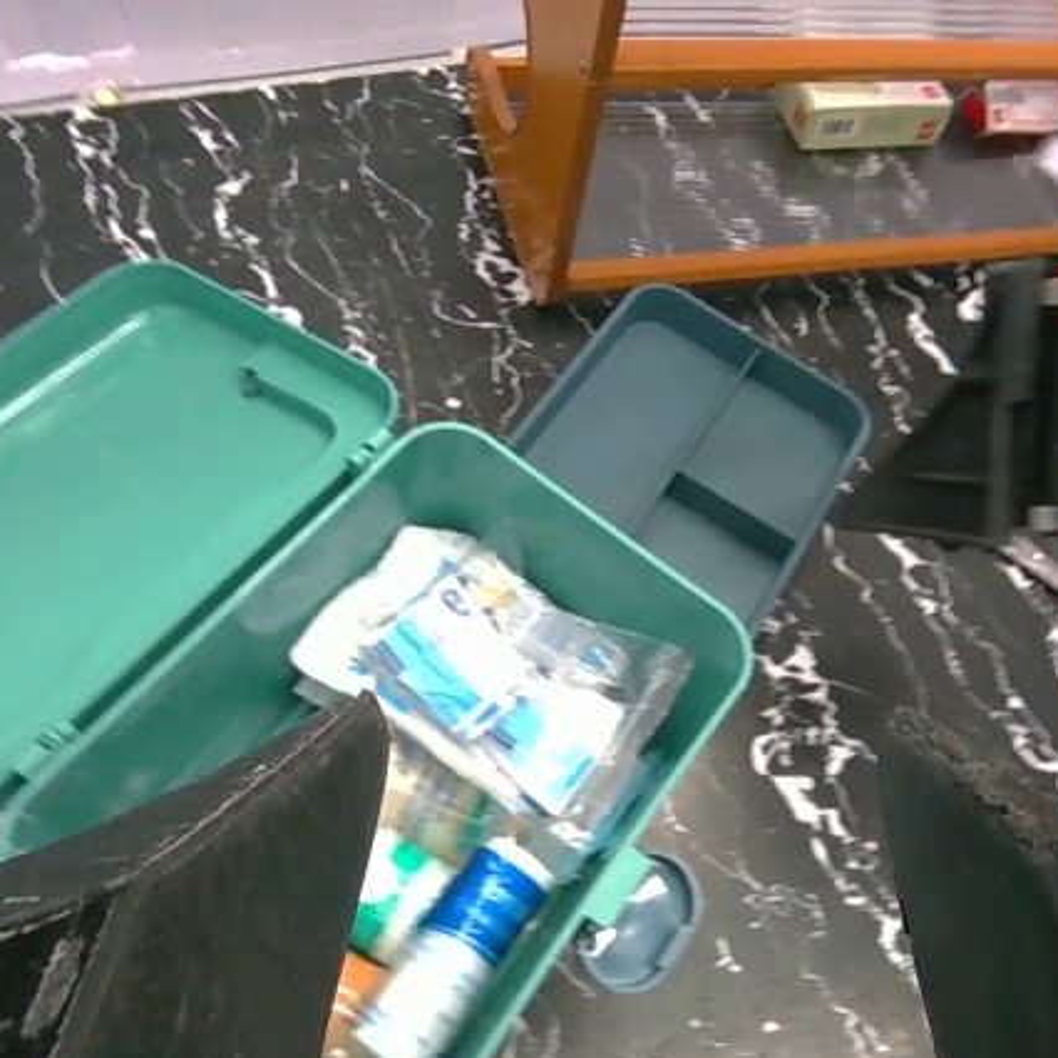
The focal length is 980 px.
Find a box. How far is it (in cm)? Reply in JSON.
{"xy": [823, 113], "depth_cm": 65.2}
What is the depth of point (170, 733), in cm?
33.5
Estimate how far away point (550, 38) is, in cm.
46.1
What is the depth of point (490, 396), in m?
0.530
